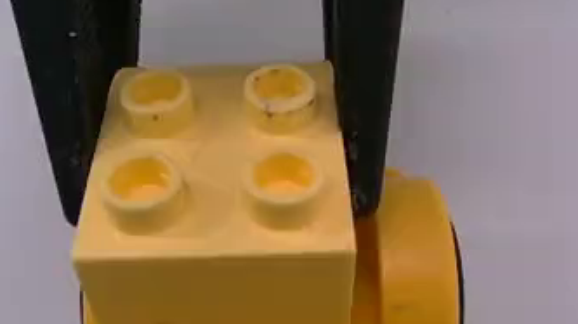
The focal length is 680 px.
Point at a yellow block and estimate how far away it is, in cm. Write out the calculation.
Pixel: (214, 238)
Endpoints: (82, 209), (349, 200)
Span in pixels = √((349 − 82)² + (209 − 200)²) = 267 px
Actual span ≈ 3.1 cm
Distance = focal length × actual span ÷ span in pixels = 680 × 3.1 ÷ 267 = 7.9 cm
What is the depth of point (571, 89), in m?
0.164
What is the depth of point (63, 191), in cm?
8.9
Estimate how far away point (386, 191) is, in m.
0.106
